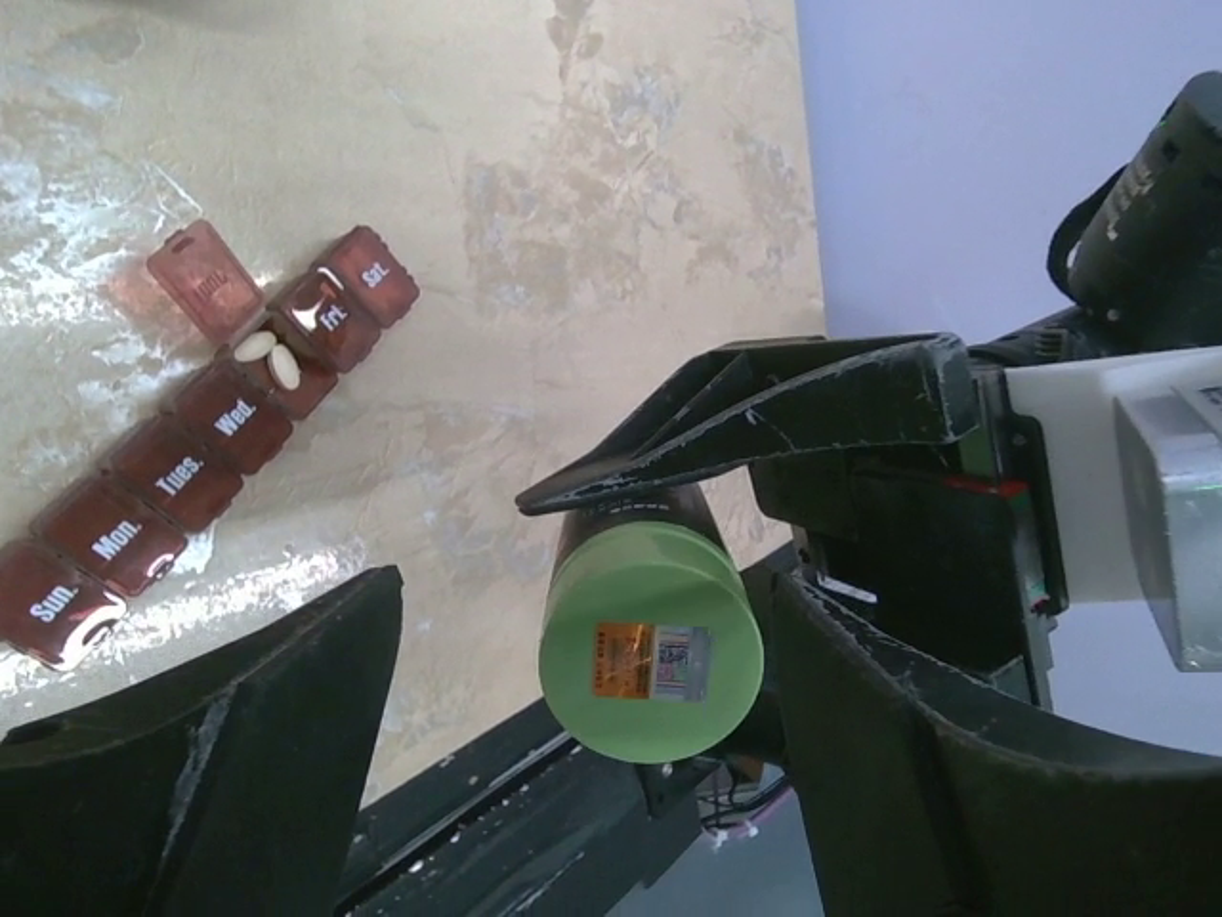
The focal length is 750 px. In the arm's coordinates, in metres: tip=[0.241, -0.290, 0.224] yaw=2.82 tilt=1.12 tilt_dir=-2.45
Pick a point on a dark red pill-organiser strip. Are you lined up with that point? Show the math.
Dark red pill-organiser strip: at (107, 539)
Where the gripper would land if lowered straight down: (197, 536)
Gap right in the picture ≈ -0.035 m
Gap up in the picture ≈ 0.002 m
Picture right, in the arm's axes = (cos(yaw), sin(yaw)) = (cos(2.82), sin(2.82)) = (-0.949, 0.316)
Picture up, in the arm's axes = (-sin(yaw), cos(yaw)) = (-0.316, -0.949)
Move = gap right * picture right + gap up * picture up = -0.035 * (-0.949, 0.316) + 0.002 * (-0.316, -0.949) = (0.033, -0.013) m
Goal = tip + move = (0.241, -0.290) + (0.033, -0.013) = (0.274, -0.303) m
Length of the move = sqrt(0.033^2 + (-0.013)^2) = 0.035 m
Lined up (within 0.02 m)? 0.035 >= 0.02, so no
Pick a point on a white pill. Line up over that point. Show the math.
White pill: at (281, 363)
Where the gripper would land if lowered straight down: (197, 536)
Gap right in the picture ≈ 0.027 m
Gap up in the picture ≈ 0.070 m
Picture right, in the arm's axes = (cos(yaw), sin(yaw)) = (cos(2.82), sin(2.82)) = (-0.949, 0.316)
Picture up, in the arm's axes = (-sin(yaw), cos(yaw)) = (-0.316, -0.949)
Move = gap right * picture right + gap up * picture up = 0.027 * (-0.949, 0.316) + 0.070 * (-0.316, -0.949) = (-0.048, -0.058) m
Goal = tip + move = (0.241, -0.290) + (-0.048, -0.058) = (0.193, -0.348) m
Length of the move = sqrt((-0.048)^2 + (-0.058)^2) = 0.075 m
Lined up to begin with (within 0.02 m)? 0.075 >= 0.02, so no
